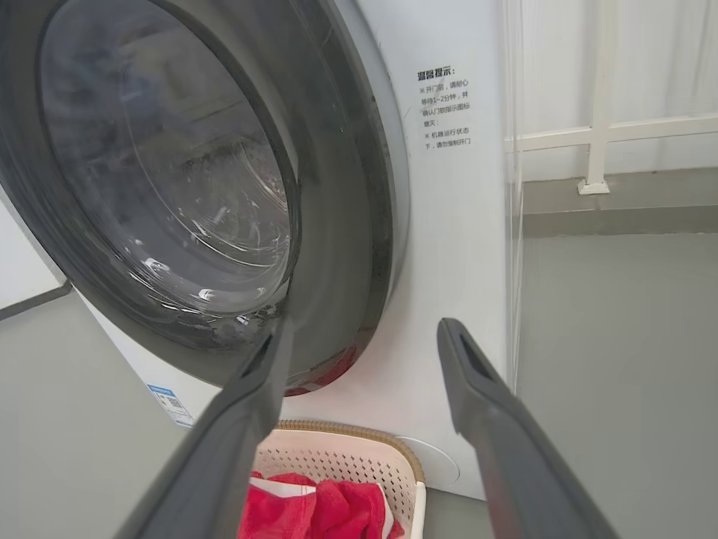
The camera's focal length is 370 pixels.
Between the spot at pixel (687,399) and the spot at pixel (510,49), how far is it, in cm? Answer in a sentence.
The spot at pixel (510,49) and the spot at pixel (687,399) sit about 61.9 cm from each other.
Between the spot at pixel (318,287) and the spot at pixel (482,24), how far is it, in cm? Answer in a sentence.
The spot at pixel (482,24) and the spot at pixel (318,287) sit about 21.5 cm from each other.
Between the spot at pixel (449,463) and the spot at pixel (616,206), how far is it, in cm? Answer in a sentence.
The spot at pixel (616,206) and the spot at pixel (449,463) sit about 90.6 cm from each other.
